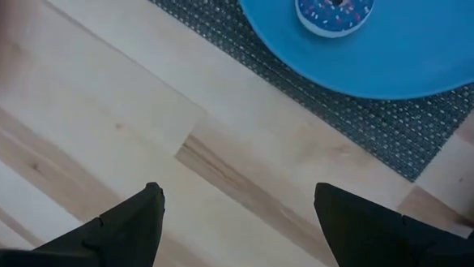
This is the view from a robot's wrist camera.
Prompt: When the gripper slides sideways to push the tiny purple donut at (x=332, y=19), which side of the gripper leads, left or right, from the camera's view?
Response: right

Prompt: Suppose the image were accidentally flipped top-to-bottom. On which side of centre would the tiny purple donut at (x=332, y=19) then be, left or right?
Response: right

